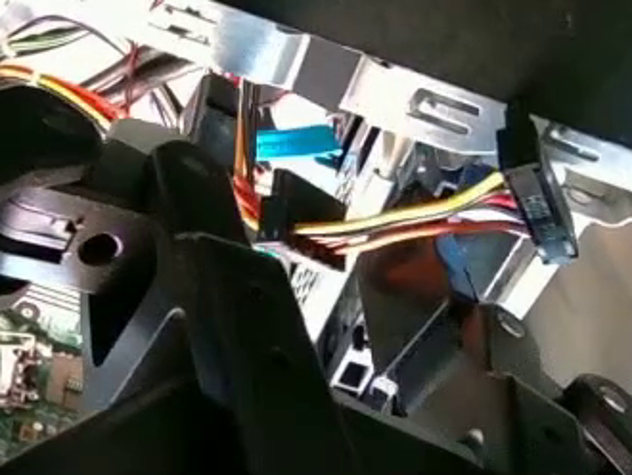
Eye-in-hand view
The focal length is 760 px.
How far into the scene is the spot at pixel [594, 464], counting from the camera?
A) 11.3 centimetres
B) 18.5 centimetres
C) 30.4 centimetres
A
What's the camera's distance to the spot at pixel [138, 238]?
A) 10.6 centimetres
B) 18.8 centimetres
A
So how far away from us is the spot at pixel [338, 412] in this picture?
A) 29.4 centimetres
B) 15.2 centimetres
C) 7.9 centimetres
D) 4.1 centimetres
C
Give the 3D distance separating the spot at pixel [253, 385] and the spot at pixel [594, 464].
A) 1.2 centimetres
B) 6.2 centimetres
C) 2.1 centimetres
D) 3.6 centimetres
B
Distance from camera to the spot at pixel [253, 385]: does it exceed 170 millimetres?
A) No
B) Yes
A
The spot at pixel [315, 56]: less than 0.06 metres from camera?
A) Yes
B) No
B
